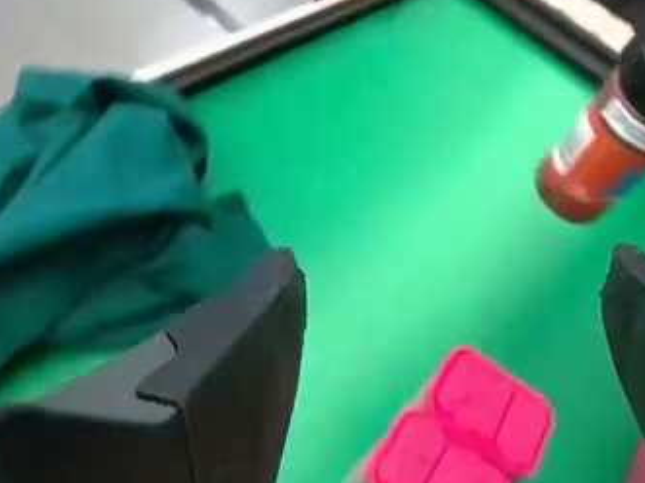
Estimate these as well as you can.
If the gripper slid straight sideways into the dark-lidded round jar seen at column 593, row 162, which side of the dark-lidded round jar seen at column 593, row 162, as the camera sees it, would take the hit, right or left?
Left
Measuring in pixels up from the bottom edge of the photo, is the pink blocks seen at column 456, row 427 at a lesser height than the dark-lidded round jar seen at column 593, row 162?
Yes
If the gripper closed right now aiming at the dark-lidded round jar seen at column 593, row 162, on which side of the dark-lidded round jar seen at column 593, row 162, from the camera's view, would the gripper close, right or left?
Left
